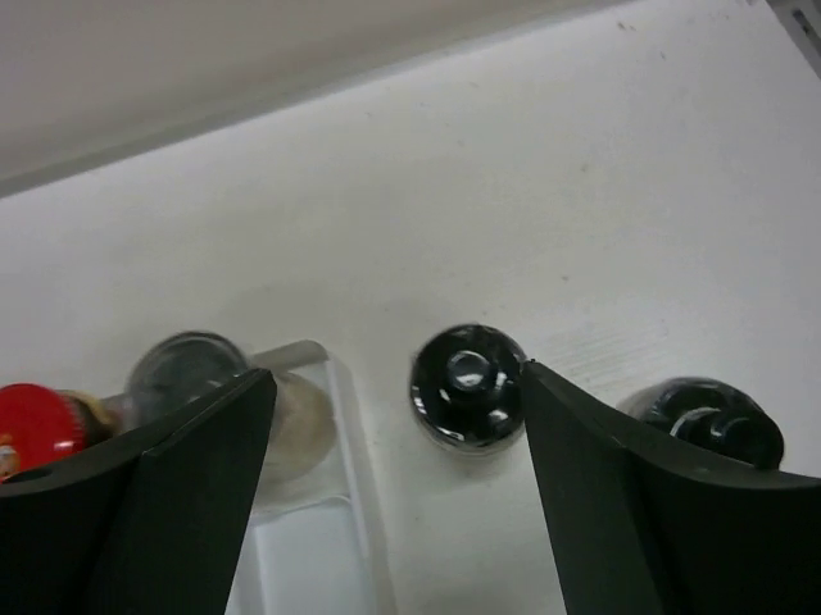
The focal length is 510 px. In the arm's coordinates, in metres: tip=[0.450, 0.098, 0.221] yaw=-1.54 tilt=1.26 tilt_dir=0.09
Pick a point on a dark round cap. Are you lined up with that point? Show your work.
Dark round cap: pixel (466, 370)
Where the gripper would land if it went straight down: (434, 423)
Offset right in the picture ≈ 0.016 m
Offset up in the picture ≈ 0.022 m
Picture right, in the arm's axes = (cos(yaw), sin(yaw)) = (cos(-1.54), sin(-1.54)) = (0.031, -1.000)
Picture up, in the arm's axes = (-sin(yaw), cos(yaw)) = (1.000, 0.031)
Move = offset right · picture right + offset up · picture up = 0.016 · (0.031, -1.000) + 0.022 · (1.000, 0.031) = (0.022, -0.015) m
New position = tip + move = (0.450, 0.098) + (0.022, -0.015) = (0.472, 0.083) m
Distance to move = √(0.022² + (-0.015)²) = 0.027 m
Lined up (within 0.02 m)? 0.027 ≥ 0.02, so no
